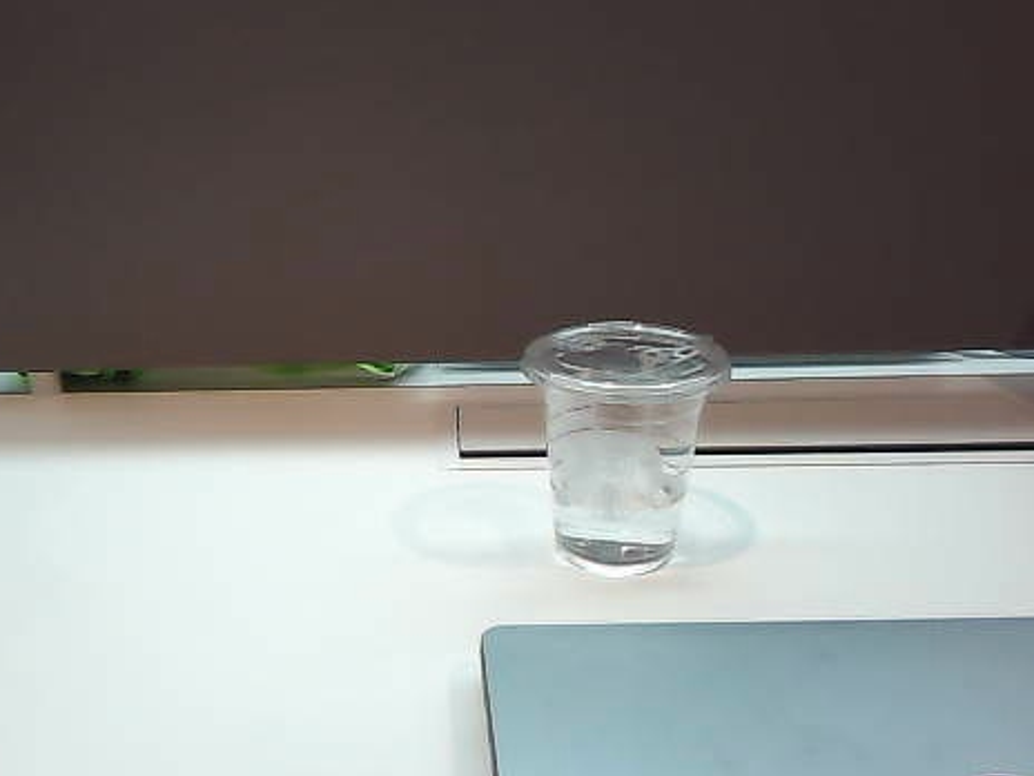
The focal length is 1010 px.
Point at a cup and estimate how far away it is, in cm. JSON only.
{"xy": [627, 386], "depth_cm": 45.2}
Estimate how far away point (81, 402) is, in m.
0.750
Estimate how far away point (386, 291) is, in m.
0.721
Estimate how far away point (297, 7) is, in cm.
64.4
